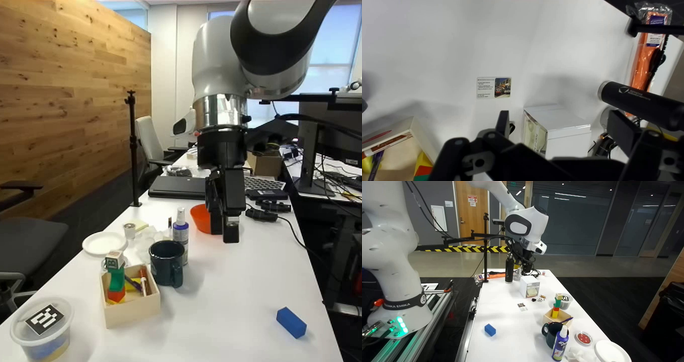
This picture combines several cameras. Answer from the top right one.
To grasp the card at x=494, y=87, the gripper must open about 0.051 m.
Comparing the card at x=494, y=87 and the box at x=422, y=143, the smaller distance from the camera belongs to the box.
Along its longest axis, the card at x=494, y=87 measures 0.083 m.
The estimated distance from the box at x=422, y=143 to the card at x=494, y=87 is 0.192 m.
